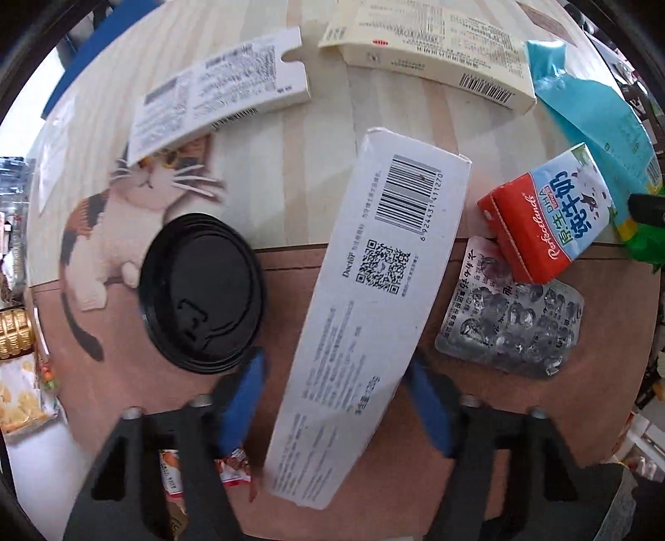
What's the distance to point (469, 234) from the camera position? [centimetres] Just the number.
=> 12.2
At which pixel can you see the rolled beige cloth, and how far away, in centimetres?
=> No rolled beige cloth in this image
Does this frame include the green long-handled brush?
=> No
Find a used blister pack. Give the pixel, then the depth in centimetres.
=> (515, 328), 11.8 cm
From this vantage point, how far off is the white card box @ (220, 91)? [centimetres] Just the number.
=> 11.8
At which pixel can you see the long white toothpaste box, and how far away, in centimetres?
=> (374, 300), 9.2 cm
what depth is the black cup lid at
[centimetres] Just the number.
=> 13.7
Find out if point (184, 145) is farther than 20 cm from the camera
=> No
